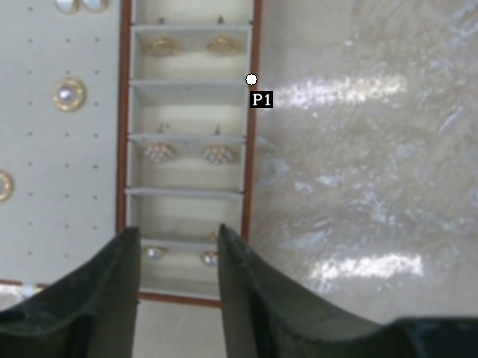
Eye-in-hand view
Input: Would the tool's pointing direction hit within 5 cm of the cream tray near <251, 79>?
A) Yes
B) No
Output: A
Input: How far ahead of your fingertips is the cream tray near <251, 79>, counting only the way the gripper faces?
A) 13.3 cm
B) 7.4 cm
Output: B
